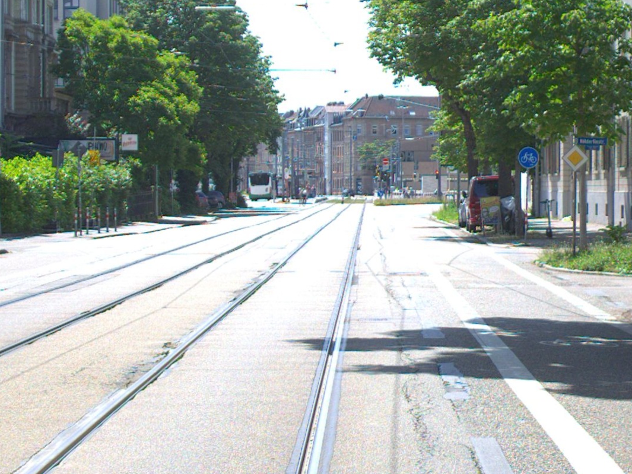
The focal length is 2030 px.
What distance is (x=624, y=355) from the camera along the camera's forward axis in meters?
18.1

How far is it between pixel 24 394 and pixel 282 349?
4.32 metres

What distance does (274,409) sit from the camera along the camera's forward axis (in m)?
13.3

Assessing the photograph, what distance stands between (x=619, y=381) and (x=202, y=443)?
4.96 meters

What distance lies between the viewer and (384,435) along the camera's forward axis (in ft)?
39.6

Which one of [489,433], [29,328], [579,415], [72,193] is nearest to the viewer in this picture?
[489,433]

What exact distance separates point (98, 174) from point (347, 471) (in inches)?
2751

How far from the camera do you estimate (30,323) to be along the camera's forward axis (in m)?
21.2

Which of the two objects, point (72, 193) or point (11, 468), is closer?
point (11, 468)

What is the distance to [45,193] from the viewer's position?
219ft

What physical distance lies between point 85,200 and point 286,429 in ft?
208

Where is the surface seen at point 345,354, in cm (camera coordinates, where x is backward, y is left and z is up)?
(-1810, -26, -104)

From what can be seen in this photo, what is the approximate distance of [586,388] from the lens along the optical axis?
14897mm

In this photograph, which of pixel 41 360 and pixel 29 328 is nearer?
pixel 41 360

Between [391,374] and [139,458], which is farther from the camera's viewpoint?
[391,374]

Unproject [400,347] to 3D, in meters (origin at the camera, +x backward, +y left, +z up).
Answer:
(-18.30, -0.76, -0.99)

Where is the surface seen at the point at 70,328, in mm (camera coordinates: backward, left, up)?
(-20371, 2442, -903)

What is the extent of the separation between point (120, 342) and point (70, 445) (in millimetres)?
7212

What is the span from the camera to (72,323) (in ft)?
70.1

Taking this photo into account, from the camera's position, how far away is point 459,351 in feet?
58.9

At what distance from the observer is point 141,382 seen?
15343 mm

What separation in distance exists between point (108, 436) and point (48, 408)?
1.37 meters

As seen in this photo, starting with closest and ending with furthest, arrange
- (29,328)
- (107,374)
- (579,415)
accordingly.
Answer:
1. (579,415)
2. (107,374)
3. (29,328)
